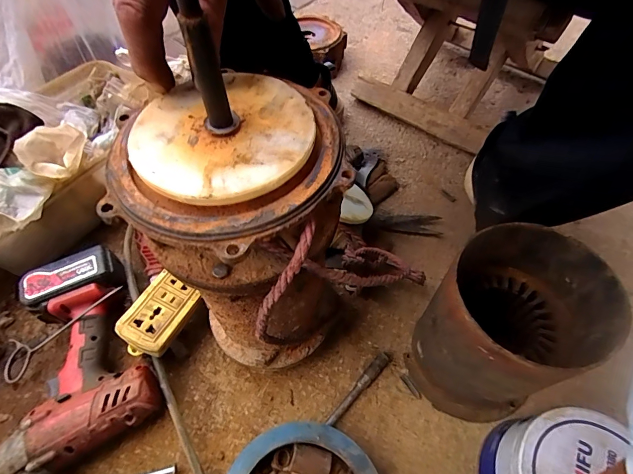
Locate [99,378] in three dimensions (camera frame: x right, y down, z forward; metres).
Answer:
(-0.236, 0.154, 0.386)

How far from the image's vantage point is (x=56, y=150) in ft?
1.604

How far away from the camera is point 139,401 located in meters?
0.370

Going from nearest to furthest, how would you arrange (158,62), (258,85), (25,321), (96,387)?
1. (158,62)
2. (258,85)
3. (96,387)
4. (25,321)

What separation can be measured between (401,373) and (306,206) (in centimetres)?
31.2

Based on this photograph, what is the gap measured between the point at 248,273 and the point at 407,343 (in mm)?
288

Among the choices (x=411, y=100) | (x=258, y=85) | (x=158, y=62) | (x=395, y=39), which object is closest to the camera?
(x=158, y=62)

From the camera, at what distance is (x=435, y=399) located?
1.329 feet

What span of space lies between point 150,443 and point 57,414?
9.8 cm

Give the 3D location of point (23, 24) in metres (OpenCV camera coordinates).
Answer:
(-0.517, -0.375, 0.621)

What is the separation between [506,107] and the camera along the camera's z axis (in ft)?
2.288

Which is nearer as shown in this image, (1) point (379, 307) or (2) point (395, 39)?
(1) point (379, 307)

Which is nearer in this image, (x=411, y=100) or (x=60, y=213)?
(x=60, y=213)

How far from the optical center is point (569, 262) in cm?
32.2

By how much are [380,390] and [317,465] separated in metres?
0.113

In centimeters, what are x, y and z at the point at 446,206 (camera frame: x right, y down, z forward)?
(20.3, -4.7, 56.2)

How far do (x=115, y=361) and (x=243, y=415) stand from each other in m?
0.174

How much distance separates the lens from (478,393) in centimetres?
34.0

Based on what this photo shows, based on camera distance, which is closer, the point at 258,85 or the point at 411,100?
the point at 258,85

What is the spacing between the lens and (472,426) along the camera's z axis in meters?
0.395

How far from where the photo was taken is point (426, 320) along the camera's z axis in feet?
1.207

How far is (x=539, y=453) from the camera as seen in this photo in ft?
0.997

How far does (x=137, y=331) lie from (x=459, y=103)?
0.595 metres
